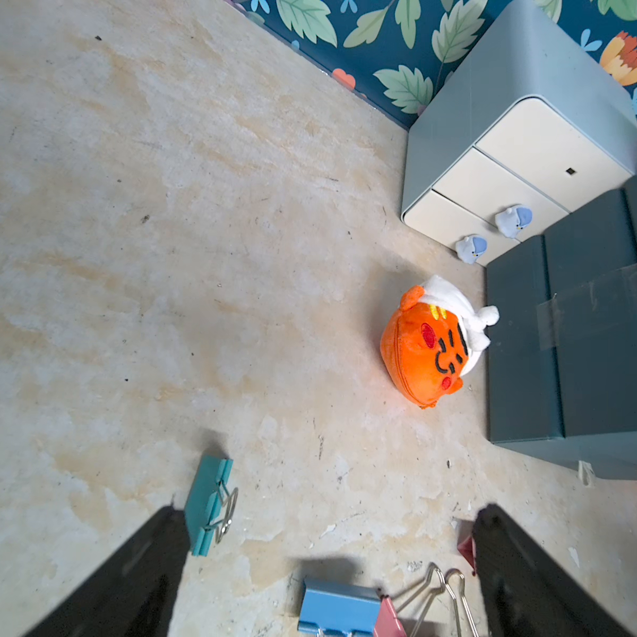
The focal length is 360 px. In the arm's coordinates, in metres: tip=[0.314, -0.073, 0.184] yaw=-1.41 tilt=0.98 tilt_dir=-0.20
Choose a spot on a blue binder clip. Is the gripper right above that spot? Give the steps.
Blue binder clip: at (209, 498)
Spot straight below the gripper: (223, 504)
Offset right in the picture ≈ -0.010 m
Offset up in the picture ≈ 0.004 m
Picture right, in the arm's axes = (cos(yaw), sin(yaw)) = (cos(-1.41), sin(-1.41)) = (0.160, -0.987)
Picture up, in the arm's axes = (-sin(yaw), cos(yaw)) = (0.987, 0.160)
Move = offset right × picture right + offset up × picture up = -0.010 × (0.160, -0.987) + 0.004 × (0.987, 0.160) = (0.002, 0.011) m
New position = tip + move = (0.314, -0.073) + (0.002, 0.011) = (0.316, -0.062) m
Length of the move = √(0.002² + 0.011²) = 0.011 m
Lined up (within 0.02 m)? 0.011 < 0.02, so yes
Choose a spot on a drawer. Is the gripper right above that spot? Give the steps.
Drawer: at (531, 140)
Spot straight below the gripper: (223, 504)
Offset right in the picture ≈ 0.190 m
Offset up in the picture ≈ 0.254 m
Picture right, in the arm's axes = (cos(yaw), sin(yaw)) = (cos(-1.41), sin(-1.41)) = (0.160, -0.987)
Picture up, in the arm's axes = (-sin(yaw), cos(yaw)) = (0.987, 0.160)
Move = offset right × picture right + offset up × picture up = 0.190 × (0.160, -0.987) + 0.254 × (0.987, 0.160) = (0.281, -0.147) m
New position = tip + move = (0.314, -0.073) + (0.281, -0.147) = (0.595, -0.220) m
Length of the move = √(0.281² + (-0.147)²) = 0.317 m
Lined up (within 0.02 m)? 0.317 ≥ 0.02, so no
